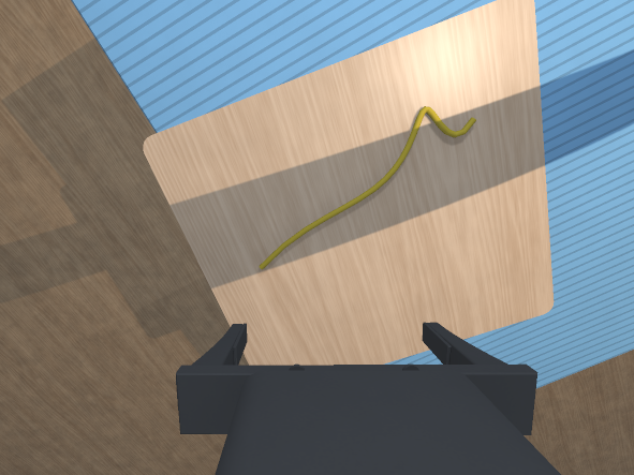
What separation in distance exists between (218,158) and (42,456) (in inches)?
80.23

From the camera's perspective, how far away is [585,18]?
1.249 feet

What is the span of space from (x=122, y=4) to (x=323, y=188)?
10.51 inches

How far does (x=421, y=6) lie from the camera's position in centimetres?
35.6

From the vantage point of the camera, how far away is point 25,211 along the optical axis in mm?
1142

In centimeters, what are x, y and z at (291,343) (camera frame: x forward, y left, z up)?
(46.3, 3.7, -14.9)

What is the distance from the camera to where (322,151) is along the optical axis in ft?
1.27

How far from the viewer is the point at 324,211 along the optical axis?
409 mm

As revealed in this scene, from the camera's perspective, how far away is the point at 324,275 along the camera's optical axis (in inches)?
17.16

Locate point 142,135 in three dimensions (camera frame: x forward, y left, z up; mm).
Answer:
(1119, 599, 348)

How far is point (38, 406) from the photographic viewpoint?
1402 mm

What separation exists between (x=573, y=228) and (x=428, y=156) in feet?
0.73

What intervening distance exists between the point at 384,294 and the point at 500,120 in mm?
242

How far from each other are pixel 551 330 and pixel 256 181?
1.541ft

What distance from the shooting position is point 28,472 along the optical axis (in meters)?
1.51

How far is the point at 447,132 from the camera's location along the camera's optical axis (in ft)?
1.29

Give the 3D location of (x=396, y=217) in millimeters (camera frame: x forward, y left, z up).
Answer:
(423, -96, 24)

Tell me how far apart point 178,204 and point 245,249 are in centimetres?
9.5
